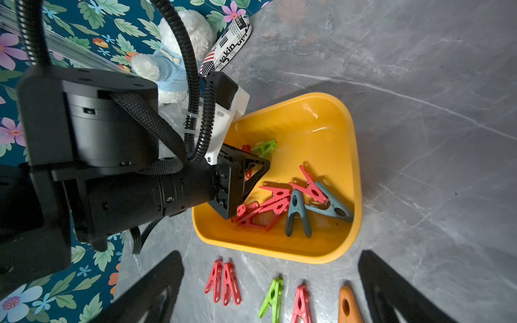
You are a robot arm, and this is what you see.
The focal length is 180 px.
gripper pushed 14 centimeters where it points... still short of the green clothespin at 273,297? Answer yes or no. no
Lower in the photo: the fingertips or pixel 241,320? In the photo, pixel 241,320 appears lower than the fingertips.
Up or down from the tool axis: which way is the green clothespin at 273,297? It's down.
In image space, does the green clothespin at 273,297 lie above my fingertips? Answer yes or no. No.
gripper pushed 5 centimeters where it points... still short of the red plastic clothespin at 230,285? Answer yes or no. yes
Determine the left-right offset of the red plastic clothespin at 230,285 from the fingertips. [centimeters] 5.4 centimeters left, more or less.
